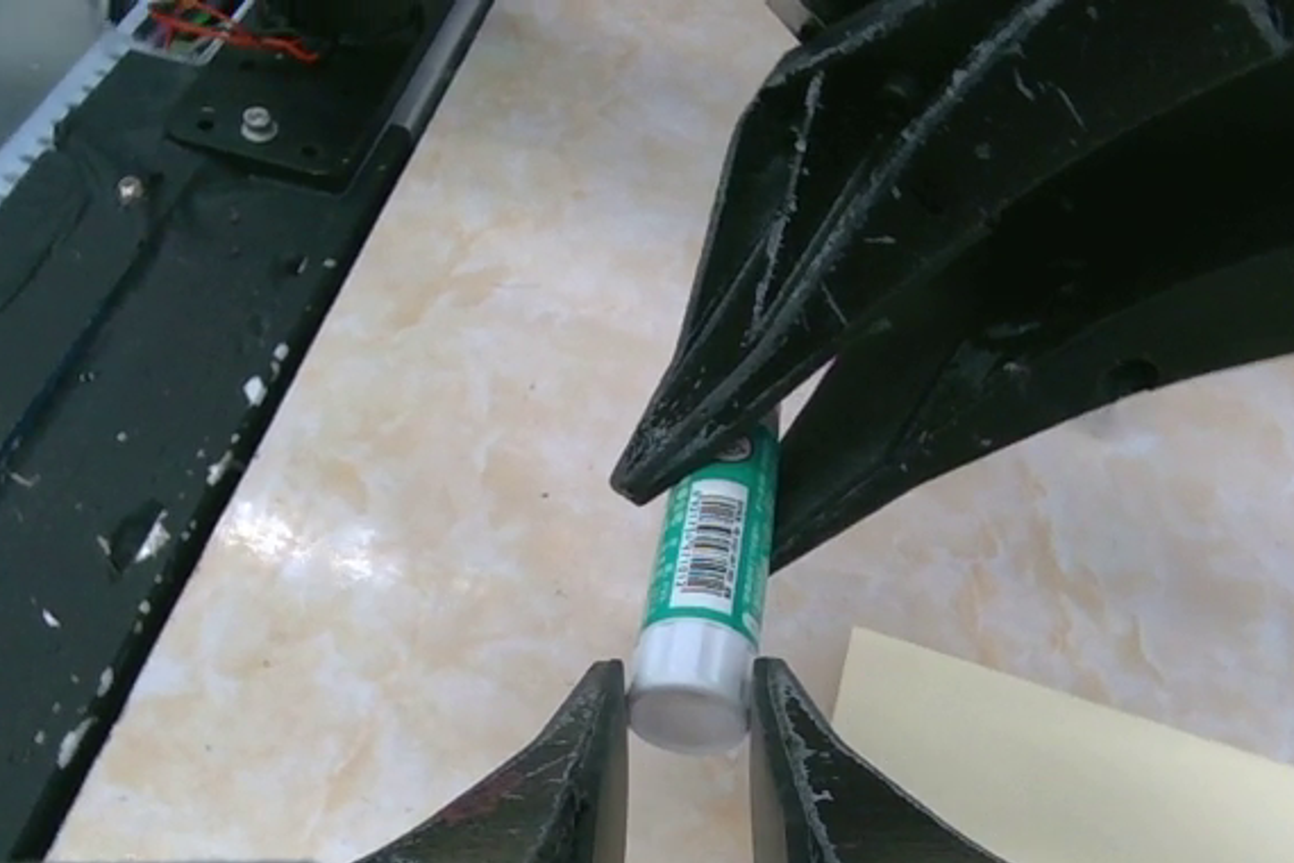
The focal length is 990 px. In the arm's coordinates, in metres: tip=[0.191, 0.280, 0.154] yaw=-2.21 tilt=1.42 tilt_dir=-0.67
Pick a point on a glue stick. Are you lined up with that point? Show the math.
Glue stick: at (695, 652)
Where the gripper would land if lowered vertically: (694, 687)
Error right in the picture ~ -0.002 m
Error up in the picture ~ 0.002 m
Picture right, in the arm's axes = (cos(yaw), sin(yaw)) = (cos(-2.21), sin(-2.21)) = (-0.597, -0.803)
Picture up, in the arm's axes = (-sin(yaw), cos(yaw)) = (0.803, -0.597)
Move = error right * picture right + error up * picture up = -0.002 * (-0.597, -0.803) + 0.002 * (0.803, -0.597) = (0.003, 0.000) m
New position = tip + move = (0.191, 0.280) + (0.003, 0.000) = (0.194, 0.280) m
Length of the move = sqrt(0.003**2 + 0.000**2) = 0.003 m
Lined up (within 0.02 m)? 0.003 < 0.02, so yes
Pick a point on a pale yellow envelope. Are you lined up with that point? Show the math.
Pale yellow envelope: at (1097, 796)
Where the gripper would land if lowered vertically: (694, 687)
Error right in the picture ~ 0.157 m
Error up in the picture ~ 0.036 m, ignoring height (the point only appears below the landing spot because of the viewpoint)
Picture right, in the arm's axes = (cos(yaw), sin(yaw)) = (cos(-2.21), sin(-2.21)) = (-0.597, -0.803)
Picture up, in the arm's axes = (-sin(yaw), cos(yaw)) = (0.803, -0.597)
Move = error right * picture right + error up * picture up = 0.157 * (-0.597, -0.803) + 0.036 * (0.803, -0.597) = (-0.065, -0.148) m
New position = tip + move = (0.191, 0.280) + (-0.065, -0.148) = (0.126, 0.132) m
Length of the move = sqrt((-0.065)**2 + (-0.148)**2) = 0.162 m
Lined up (within 0.02 m)? 0.162 >= 0.02, so no
